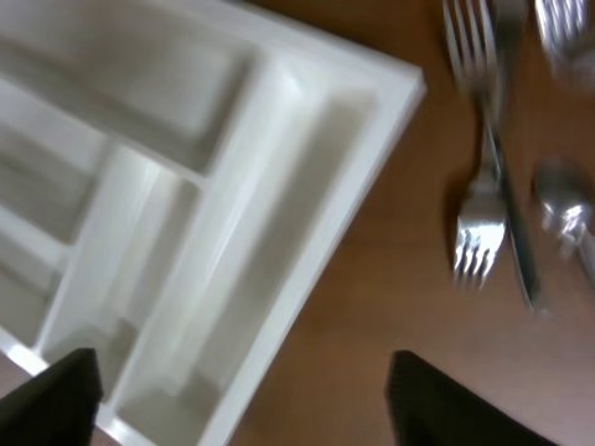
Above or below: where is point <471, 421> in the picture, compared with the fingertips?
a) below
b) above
a)
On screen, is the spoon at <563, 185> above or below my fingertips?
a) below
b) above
b)
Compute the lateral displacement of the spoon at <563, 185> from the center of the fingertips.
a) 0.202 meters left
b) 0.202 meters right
b)
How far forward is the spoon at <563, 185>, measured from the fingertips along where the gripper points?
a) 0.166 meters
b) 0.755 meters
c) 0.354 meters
a)
